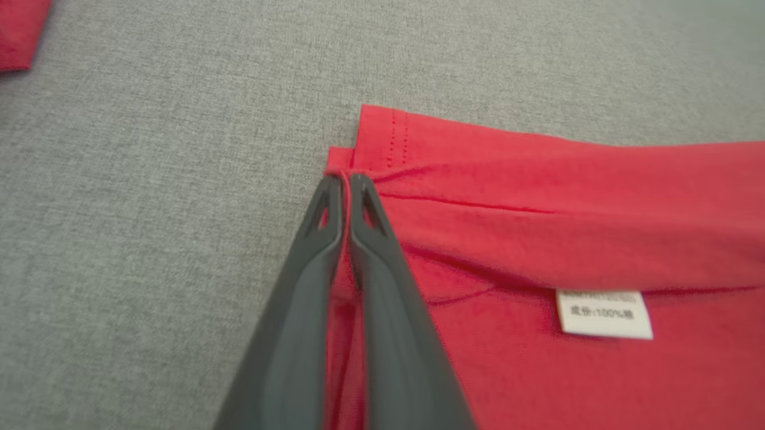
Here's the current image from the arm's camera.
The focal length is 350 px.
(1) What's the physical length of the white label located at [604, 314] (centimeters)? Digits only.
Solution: 2.9
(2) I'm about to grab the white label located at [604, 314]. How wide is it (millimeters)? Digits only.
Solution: 14
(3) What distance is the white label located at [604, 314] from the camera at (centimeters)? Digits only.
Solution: 10.6
